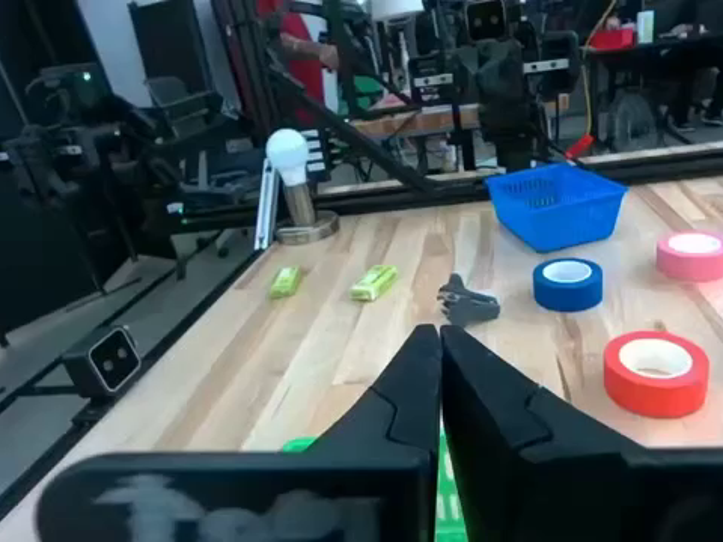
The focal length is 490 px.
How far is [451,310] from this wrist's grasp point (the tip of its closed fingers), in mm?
322

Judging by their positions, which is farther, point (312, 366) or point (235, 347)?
point (235, 347)

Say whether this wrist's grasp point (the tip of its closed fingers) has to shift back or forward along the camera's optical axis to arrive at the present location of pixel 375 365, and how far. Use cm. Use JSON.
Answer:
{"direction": "forward", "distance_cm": 29.4}

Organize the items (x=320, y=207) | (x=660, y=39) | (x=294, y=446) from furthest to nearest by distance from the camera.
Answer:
(x=660, y=39), (x=320, y=207), (x=294, y=446)

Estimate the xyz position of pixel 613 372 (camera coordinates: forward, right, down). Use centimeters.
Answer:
(30.7, 16.4, 6.6)

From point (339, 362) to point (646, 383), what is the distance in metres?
0.233

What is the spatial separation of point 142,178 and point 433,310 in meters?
0.522

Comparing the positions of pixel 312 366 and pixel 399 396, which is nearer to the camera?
pixel 399 396

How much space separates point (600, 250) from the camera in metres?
0.506

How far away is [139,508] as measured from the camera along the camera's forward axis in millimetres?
38

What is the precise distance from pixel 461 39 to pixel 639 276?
0.319 meters

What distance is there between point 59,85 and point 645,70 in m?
3.794

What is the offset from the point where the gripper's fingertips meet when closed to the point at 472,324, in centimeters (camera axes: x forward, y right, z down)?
(32.1, 7.9, 2.9)

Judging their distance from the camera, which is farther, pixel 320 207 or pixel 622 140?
pixel 622 140

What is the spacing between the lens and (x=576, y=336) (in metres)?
0.381

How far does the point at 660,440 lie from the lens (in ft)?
0.902

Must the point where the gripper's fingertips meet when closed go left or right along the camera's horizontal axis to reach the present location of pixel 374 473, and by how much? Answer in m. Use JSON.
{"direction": "left", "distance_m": 0.019}

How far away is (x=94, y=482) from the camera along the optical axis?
0.122 ft

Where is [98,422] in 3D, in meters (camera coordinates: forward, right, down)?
(0.412, -0.211, 0.122)

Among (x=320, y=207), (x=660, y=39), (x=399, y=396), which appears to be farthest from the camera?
(x=660, y=39)

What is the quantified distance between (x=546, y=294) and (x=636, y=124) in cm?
361.4

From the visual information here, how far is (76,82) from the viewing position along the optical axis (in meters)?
0.679

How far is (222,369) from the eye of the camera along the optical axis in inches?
17.55

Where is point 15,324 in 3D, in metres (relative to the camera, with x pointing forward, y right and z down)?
(2.215, -1.475, 0.229)

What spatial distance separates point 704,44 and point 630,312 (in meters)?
4.092

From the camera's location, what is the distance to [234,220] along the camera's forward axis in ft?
2.761

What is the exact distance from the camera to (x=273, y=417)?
1.213 feet
